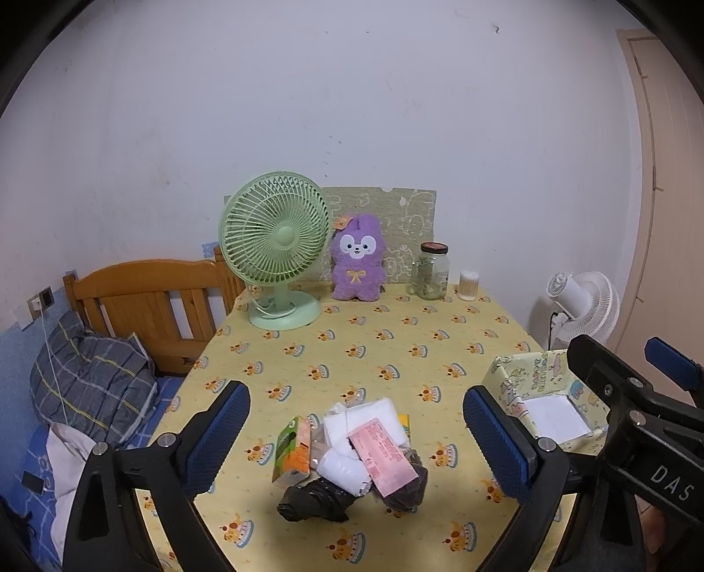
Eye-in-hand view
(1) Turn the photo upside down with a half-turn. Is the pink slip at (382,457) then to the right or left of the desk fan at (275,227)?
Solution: left
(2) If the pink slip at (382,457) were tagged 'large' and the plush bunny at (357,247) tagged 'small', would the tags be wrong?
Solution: yes
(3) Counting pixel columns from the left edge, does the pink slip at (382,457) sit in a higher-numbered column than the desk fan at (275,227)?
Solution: yes
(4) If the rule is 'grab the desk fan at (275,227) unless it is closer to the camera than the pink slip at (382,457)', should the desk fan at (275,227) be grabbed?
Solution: yes
